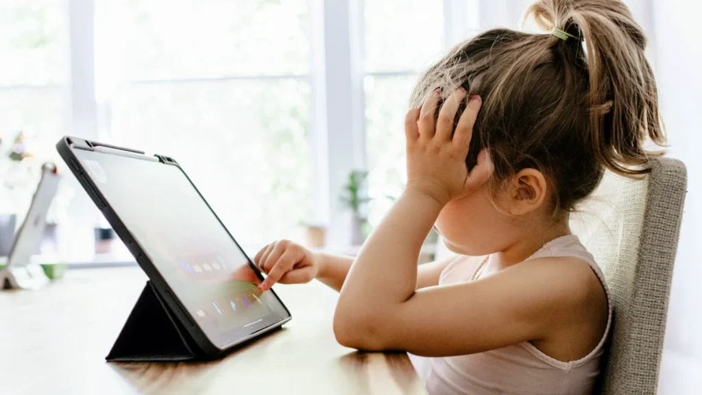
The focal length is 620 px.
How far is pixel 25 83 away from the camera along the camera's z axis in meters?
2.52

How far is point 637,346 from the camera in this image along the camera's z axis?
2.11 feet

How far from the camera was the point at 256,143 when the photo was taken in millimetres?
2533

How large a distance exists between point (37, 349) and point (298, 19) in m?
2.04

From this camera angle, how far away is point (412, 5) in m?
2.51

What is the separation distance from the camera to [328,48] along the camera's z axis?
8.01 ft

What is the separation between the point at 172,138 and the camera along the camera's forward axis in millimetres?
2525

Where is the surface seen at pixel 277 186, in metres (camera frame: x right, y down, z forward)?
(-0.30, -0.05, 2.53)

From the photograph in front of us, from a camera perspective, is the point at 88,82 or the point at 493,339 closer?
the point at 493,339

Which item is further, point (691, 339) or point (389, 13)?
point (389, 13)

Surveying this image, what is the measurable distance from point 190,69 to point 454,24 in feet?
3.54

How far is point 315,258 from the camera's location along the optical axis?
1.00 metres

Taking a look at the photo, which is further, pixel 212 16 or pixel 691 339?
pixel 212 16

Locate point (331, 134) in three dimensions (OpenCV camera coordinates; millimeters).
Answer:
(-77, -250, 2443)

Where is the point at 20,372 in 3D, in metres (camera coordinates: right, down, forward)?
(-0.31, 0.17, 0.59)

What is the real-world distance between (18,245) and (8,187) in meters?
0.93

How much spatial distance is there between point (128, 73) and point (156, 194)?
77.7 inches

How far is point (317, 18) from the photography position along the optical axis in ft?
8.20

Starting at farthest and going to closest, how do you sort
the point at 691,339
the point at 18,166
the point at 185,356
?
the point at 18,166, the point at 691,339, the point at 185,356

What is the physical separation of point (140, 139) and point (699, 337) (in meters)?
2.07

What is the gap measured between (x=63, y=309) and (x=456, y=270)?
2.21ft

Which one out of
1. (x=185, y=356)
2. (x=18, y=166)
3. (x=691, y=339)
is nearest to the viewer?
(x=185, y=356)

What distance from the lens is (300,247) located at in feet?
3.15
